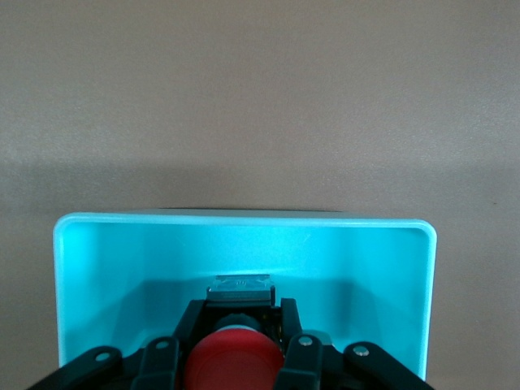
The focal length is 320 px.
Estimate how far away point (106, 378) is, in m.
0.103
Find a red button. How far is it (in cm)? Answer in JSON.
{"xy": [231, 366], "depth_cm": 10.7}
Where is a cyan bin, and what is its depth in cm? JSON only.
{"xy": [244, 248], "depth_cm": 18.7}
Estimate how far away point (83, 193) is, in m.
0.180
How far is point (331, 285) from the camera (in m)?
0.192
